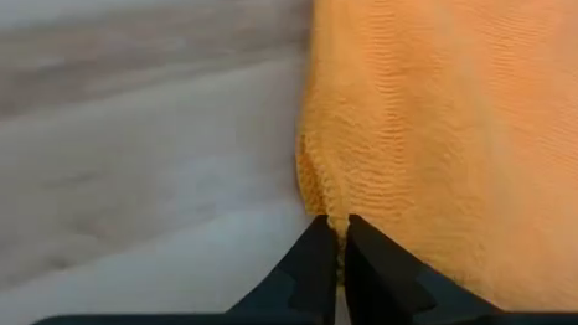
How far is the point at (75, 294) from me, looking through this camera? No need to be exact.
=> 10cm.
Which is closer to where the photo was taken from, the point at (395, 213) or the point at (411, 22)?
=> The point at (395, 213).
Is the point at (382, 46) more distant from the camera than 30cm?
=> No.
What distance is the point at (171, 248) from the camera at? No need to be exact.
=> 11cm.
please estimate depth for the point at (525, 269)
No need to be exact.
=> 12cm.
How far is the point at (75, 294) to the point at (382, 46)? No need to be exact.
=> 12cm.
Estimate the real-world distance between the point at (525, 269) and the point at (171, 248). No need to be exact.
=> 10cm.
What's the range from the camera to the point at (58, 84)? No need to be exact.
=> 12cm.
